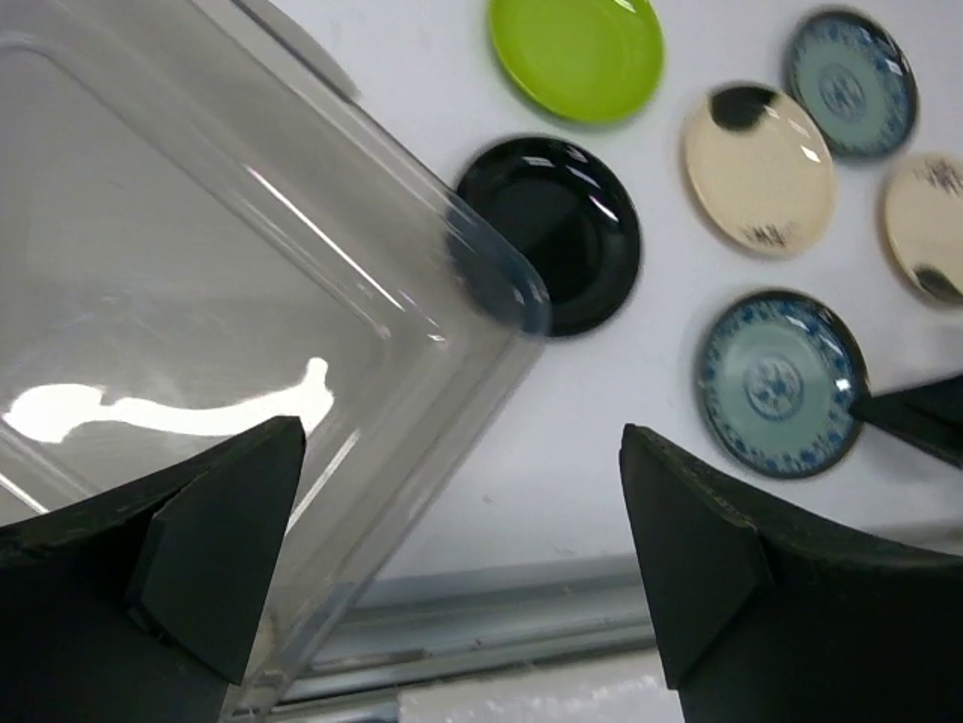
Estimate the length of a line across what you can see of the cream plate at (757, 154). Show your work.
Real span ≈ 15.4 cm
Edge pixels: (719, 87), (801, 250)
Span in the image = √((801 − 719)² + (250 − 87)²) = 182 px
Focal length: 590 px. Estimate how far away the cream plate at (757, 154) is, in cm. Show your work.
Depth = focal length × real span ÷ span in the image = 590 × 15.4 ÷ 182 = 49.9 cm
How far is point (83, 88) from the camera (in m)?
0.357
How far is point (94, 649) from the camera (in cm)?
7.2
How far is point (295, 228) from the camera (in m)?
0.382
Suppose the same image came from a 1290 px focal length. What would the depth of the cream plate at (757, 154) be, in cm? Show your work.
Depth = focal length × real span ÷ span in the image = 1290 × 15.4 ÷ 182 = 109.2 cm
